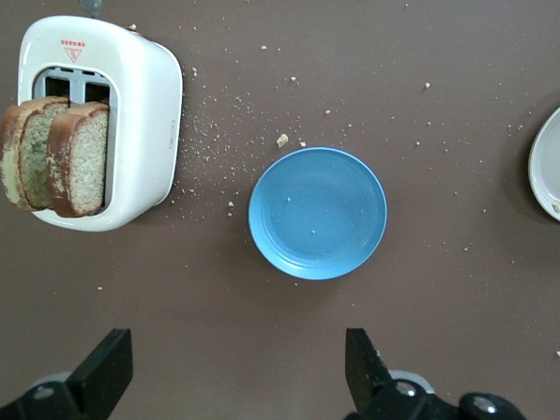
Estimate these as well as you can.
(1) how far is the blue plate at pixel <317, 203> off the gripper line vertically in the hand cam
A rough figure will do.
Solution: Around 22 mm up, I think.
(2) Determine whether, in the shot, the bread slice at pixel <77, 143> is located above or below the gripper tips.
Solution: The bread slice at pixel <77, 143> appears above the gripper tips in the shot.
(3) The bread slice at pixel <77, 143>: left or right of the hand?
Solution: I'm going with left.
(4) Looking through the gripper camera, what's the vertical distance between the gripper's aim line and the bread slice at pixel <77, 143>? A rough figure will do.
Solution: It's 97 mm up.
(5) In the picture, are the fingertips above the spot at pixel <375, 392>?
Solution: Yes.
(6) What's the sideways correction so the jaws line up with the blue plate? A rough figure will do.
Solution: 90 mm right, approximately.
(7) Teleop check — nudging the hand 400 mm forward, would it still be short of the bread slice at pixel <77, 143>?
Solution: no
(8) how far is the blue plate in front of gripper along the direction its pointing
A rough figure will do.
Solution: Around 377 mm forward.
